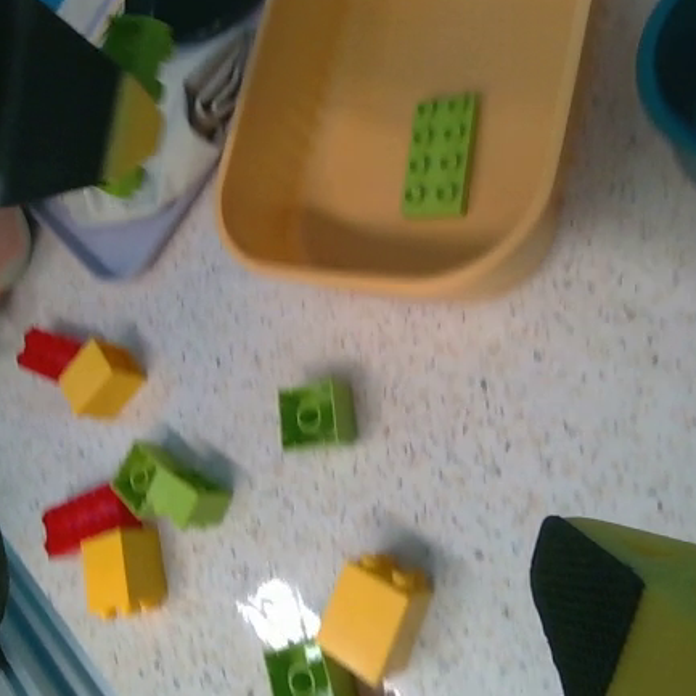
alignment offset from the gripper's centerline to the yellow lego at (380, 600) (centimetres): right: 4.8, down: 14.6
the green square lego at (444, 121) distance (gripper tips) (centimetres): 28.2
the green brick at (301, 671) sideways correction (centimetres): right: 1.7
the red lego at (94, 511) separation from fingertips (centimetres): 31.0
jaw tips to the yellow lego at (380, 600) forward along the gripper's axis (centimetres): 11.1
